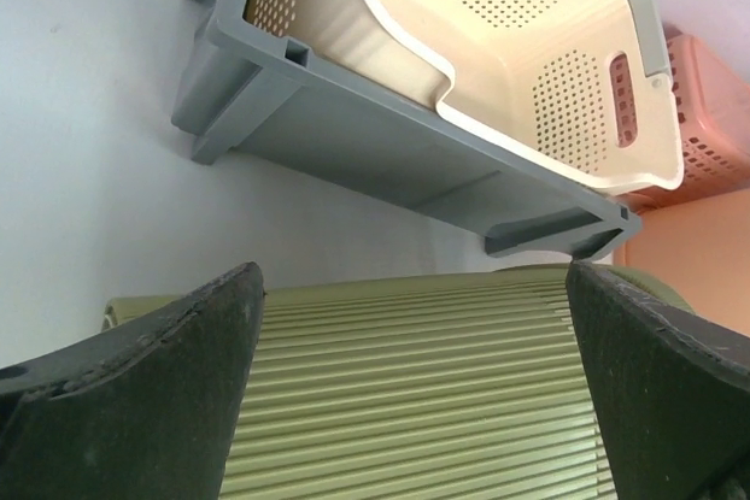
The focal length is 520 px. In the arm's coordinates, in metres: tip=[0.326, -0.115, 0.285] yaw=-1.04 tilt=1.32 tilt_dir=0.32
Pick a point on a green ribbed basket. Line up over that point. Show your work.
Green ribbed basket: at (416, 396)
Where the gripper would land: (287, 313)
Gap right in the picture ≈ 0.053 m
Gap up in the picture ≈ -0.031 m
Picture right, in the arm's axes = (cos(yaw), sin(yaw)) = (cos(-1.04), sin(-1.04)) = (0.506, -0.862)
Picture up, in the arm's axes = (-sin(yaw), cos(yaw)) = (0.862, 0.506)
Move = gap right × picture right + gap up × picture up = 0.053 × (0.506, -0.862) + (-0.031) × (0.862, 0.506) = (0.000, -0.061) m
Target = tip + move = (0.326, -0.115) + (0.000, -0.061) = (0.326, -0.176) m
Length of the move = √(0.000² + (-0.061)²) = 0.061 m
Already lined up (within 0.02 m)? 0.061 ≥ 0.02, so no
